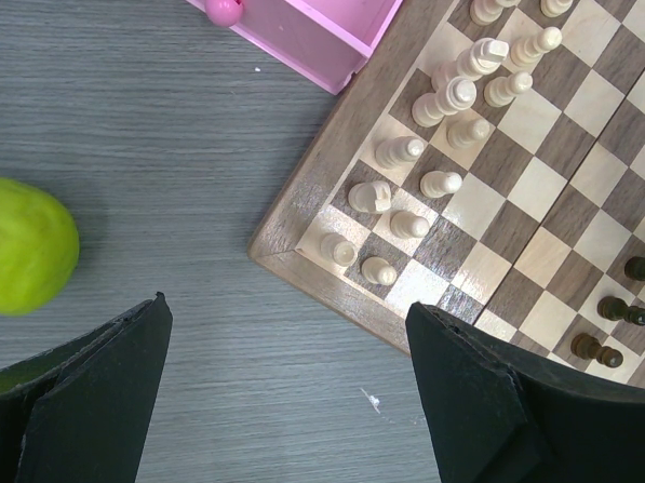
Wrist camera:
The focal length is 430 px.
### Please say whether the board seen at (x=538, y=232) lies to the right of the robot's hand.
yes

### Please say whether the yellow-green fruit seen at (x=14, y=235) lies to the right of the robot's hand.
no

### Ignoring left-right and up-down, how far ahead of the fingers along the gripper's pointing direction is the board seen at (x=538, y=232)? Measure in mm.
approx. 96 mm

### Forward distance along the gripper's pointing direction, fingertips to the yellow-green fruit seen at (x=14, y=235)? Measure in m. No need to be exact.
approx. 0.05 m

